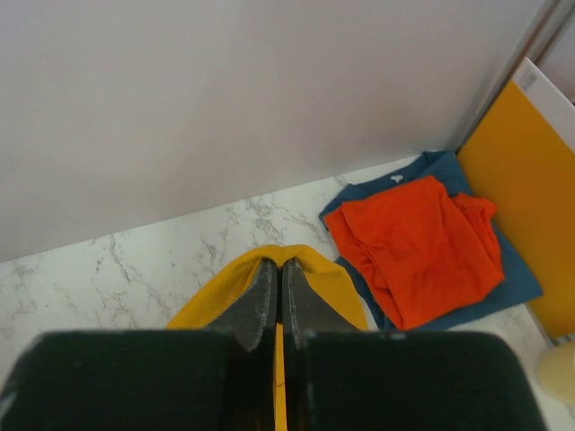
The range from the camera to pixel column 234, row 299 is 15 cm.
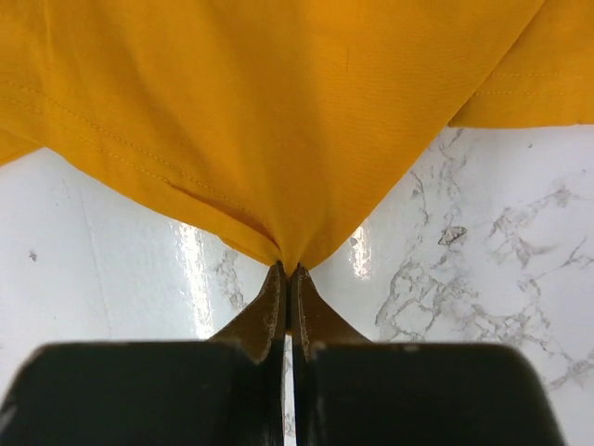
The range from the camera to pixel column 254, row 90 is 14 cm.
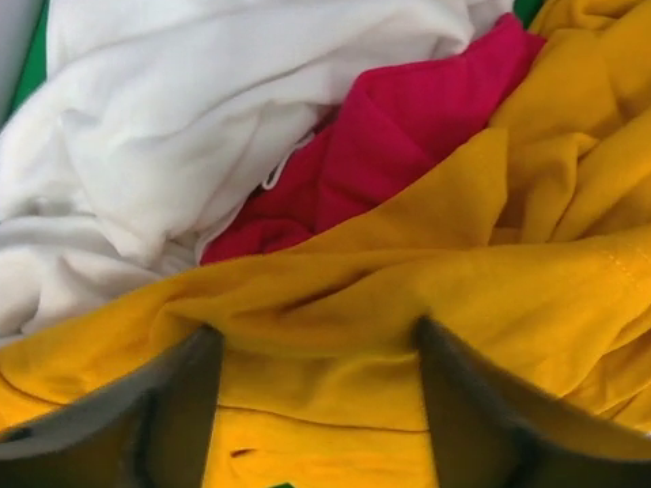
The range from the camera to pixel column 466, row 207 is 15 cm.
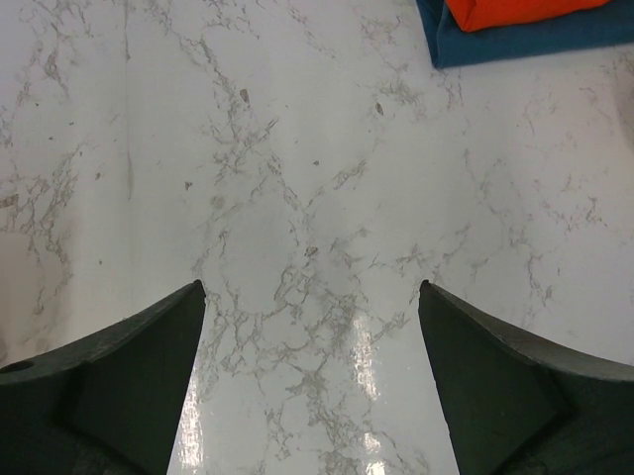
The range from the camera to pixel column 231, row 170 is 36 cm.
